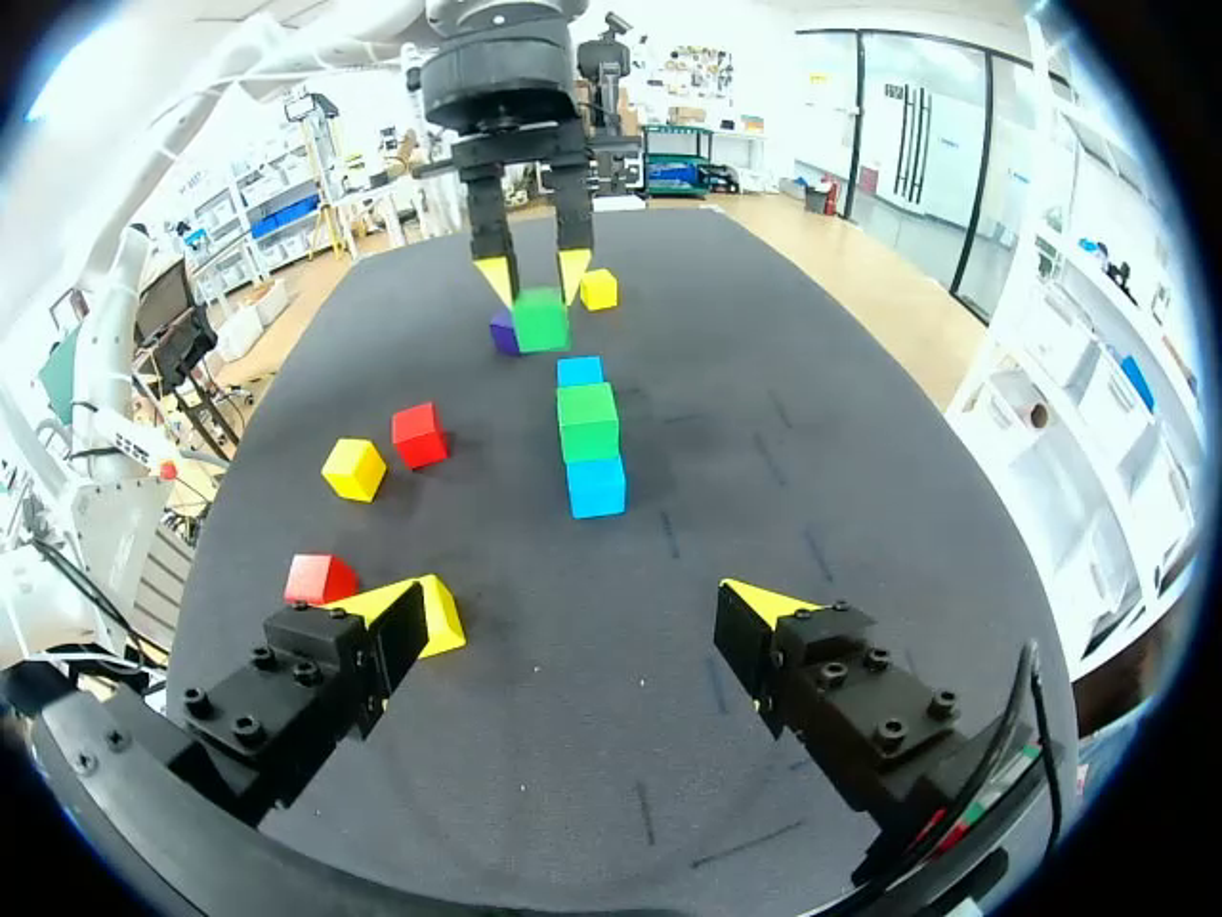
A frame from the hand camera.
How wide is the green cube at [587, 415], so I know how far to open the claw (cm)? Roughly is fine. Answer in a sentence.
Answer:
For the green cube at [587, 415], the width is 3 cm.
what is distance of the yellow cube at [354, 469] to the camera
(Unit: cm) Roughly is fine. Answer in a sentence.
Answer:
The camera is separated from the yellow cube at [354, 469] by 23 cm.
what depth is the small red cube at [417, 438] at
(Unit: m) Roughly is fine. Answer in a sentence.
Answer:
The depth of the small red cube at [417, 438] is 0.25 m.
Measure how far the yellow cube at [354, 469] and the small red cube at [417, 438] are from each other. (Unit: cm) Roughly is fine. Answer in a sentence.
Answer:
A string stretched from the yellow cube at [354, 469] to the small red cube at [417, 438] would measure 5 cm.
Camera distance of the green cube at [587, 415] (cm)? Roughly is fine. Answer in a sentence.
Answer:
The range from the camera to the green cube at [587, 415] is 20 cm.
